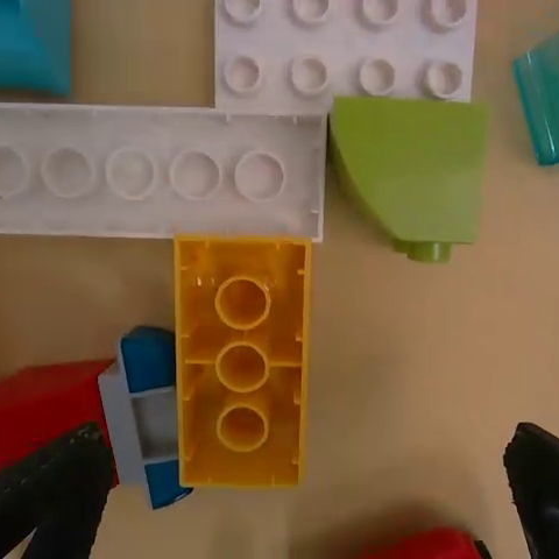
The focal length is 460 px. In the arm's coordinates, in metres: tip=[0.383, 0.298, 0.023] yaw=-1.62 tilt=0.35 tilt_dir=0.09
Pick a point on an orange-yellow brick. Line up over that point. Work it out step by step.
Orange-yellow brick: at (243, 365)
Spot straight below the gripper: (309, 410)
Gap right in the image: about -0.017 m
Gap up in the image: about 0.011 m
Image right, in the arm's axes = (cos(yaw), sin(yaw)) = (cos(-1.62), sin(-1.62)) = (-0.049, -0.999)
Image up, in the arm's axes = (-sin(yaw), cos(yaw)) = (0.999, -0.049)
Move = gap right * image right + gap up * image up = -0.017 * (-0.049, -0.999) + 0.011 * (0.999, -0.049) = (0.012, 0.016) m
Target = tip + move = (0.383, 0.298) + (0.012, 0.016) = (0.395, 0.314) m
Length of the move = sqrt(0.012^2 + 0.016^2) = 0.02000 m
Lined up already (within 0.02 m)? 0.02000 >= 0.02, so no
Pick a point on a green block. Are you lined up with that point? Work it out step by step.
Green block: at (420, 169)
Spot straight below the gripper: (309, 410)
Gap right in the image: about 0.024 m
Gap up in the image: about 0.057 m
Image right, in the arm's axes = (cos(yaw), sin(yaw)) = (cos(-1.62), sin(-1.62)) = (-0.049, -0.999)
Image up, in the arm's axes = (-sin(yaw), cos(yaw)) = (0.999, -0.049)
Move = gap right * image right + gap up * image up = 0.024 * (-0.049, -0.999) + 0.057 * (0.999, -0.049) = (0.056, -0.027) m
Target = tip + move = (0.383, 0.298) + (0.056, -0.027) = (0.439, 0.271) m
Length of the move = sqrt(0.056^2 + (-0.027)^2) = 0.062 m
Lined up (within 0.02 m)? 0.062 >= 0.02, so no
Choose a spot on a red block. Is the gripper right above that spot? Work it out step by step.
Red block: at (32, 423)
Spot straight below the gripper: (309, 410)
Gap right in the image: about -0.069 m
Gap up in the image: about -0.002 m
Image right, in the arm's axes = (cos(yaw), sin(yaw)) = (cos(-1.62), sin(-1.62)) = (-0.049, -0.999)
Image up, in the arm's axes = (-sin(yaw), cos(yaw)) = (0.999, -0.049)
Move = gap right * image right + gap up * image up = -0.069 * (-0.049, -0.999) + (-0.002) * (0.999, -0.049) = (0.001, 0.069) m
Target = tip + move = (0.383, 0.298) + (0.001, 0.069) = (0.384, 0.367) m
Length of the move = sqrt(0.001^2 + 0.069^2) = 0.069 m
Lined up (within 0.02 m)? 0.069 >= 0.02, so no
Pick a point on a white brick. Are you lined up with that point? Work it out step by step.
White brick: at (132, 171)
Spot straight below the gripper: (309, 410)
Gap right in the image: about -0.045 m
Gap up in the image: about 0.060 m
Image right, in the arm's axes = (cos(yaw), sin(yaw)) = (cos(-1.62), sin(-1.62)) = (-0.049, -0.999)
Image up, in the arm's axes = (-sin(yaw), cos(yaw)) = (0.999, -0.049)
Move = gap right * image right + gap up * image up = -0.045 * (-0.049, -0.999) + 0.060 * (0.999, -0.049) = (0.062, 0.042) m
Target = tip + move = (0.383, 0.298) + (0.062, 0.042) = (0.445, 0.340) m
Length of the move = sqrt(0.062^2 + 0.042^2) = 0.075 m
Lined up (within 0.02 m)? 0.075 >= 0.02, so no
